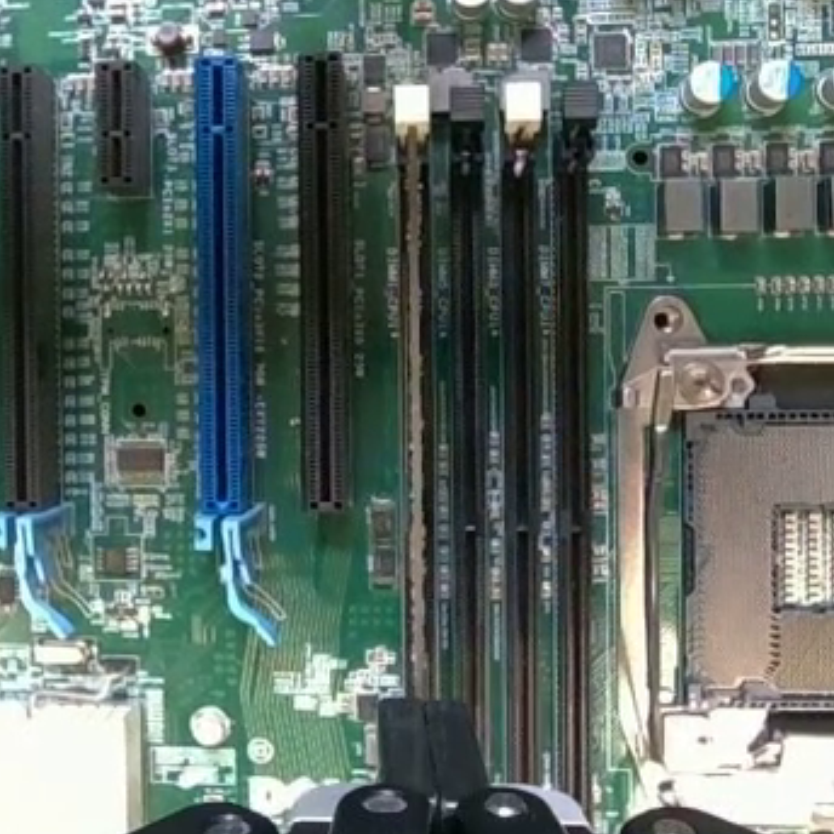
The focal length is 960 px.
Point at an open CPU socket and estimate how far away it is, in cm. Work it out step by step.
Position in the image: (820, 551)
Edges: (823, 347), (823, 815)
Size in the image = 815 − 347 = 468 px
Actual size ≈ 8.9 cm
Depth = focal length × actual size / size in the image = 960 × 8.9 / 468 = 18.3 cm
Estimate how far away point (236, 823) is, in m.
0.091
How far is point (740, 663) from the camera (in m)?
0.187
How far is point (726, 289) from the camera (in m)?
0.189
